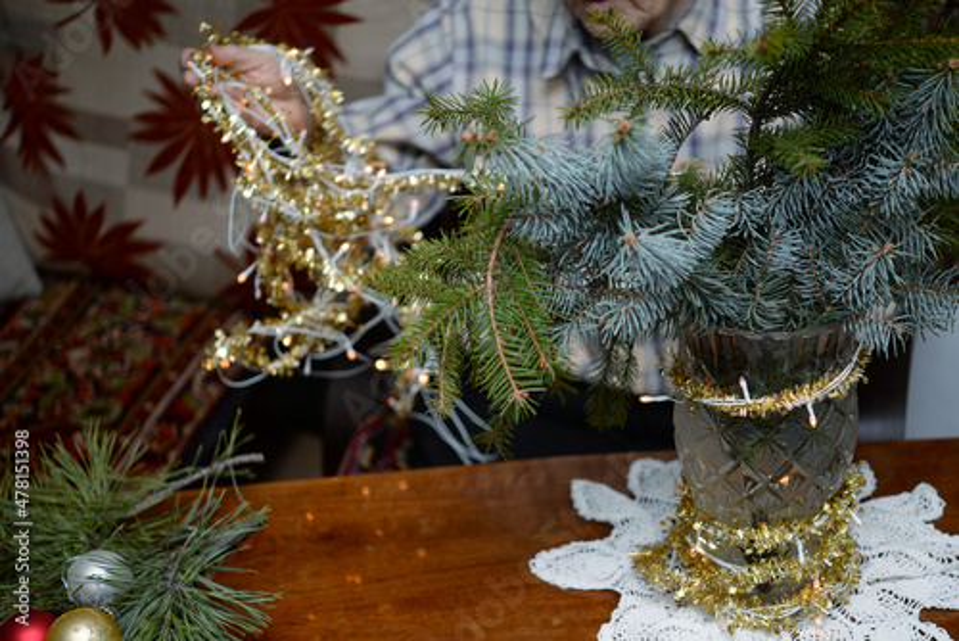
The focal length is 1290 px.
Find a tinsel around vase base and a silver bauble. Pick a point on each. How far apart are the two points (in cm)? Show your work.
Tinsel around vase base: at (768, 569), depth: about 111.6 cm
Silver bauble: at (96, 578), depth: about 115.0 cm
Offset across the image: about 58.9 cm
Depth offset = 115.0 - 111.6 = 3.4 cm
Distance = sqrt(offset across the image^2 + depth offset^2) = sqrt(58.9^2 + 3.4^2) = 59.0 cm
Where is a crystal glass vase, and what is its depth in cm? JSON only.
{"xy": [764, 436], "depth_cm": 109.3}
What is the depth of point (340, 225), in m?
1.497
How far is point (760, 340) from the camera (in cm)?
104.8
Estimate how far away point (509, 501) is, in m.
1.324
